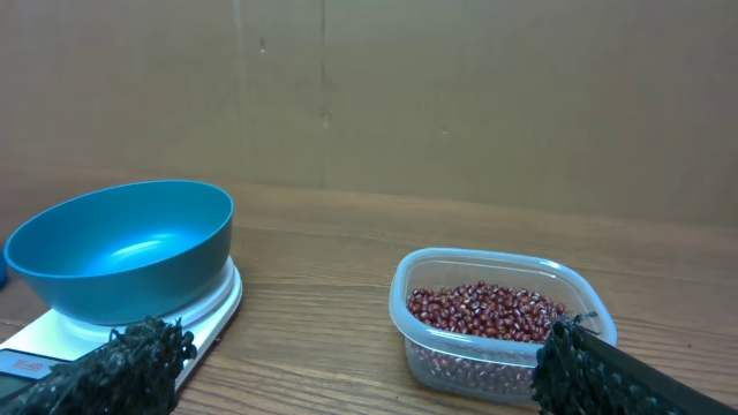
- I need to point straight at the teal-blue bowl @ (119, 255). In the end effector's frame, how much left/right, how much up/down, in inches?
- left: 9.7 inches and down: 5.0 inches
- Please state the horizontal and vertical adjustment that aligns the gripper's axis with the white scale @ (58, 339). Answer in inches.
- left: 9.8 inches and down: 5.9 inches
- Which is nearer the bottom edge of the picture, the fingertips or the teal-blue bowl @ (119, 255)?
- the fingertips
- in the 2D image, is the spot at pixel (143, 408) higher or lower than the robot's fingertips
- lower
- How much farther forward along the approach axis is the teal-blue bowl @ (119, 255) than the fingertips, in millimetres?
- ~241 millimetres
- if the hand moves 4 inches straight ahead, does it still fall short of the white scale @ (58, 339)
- yes
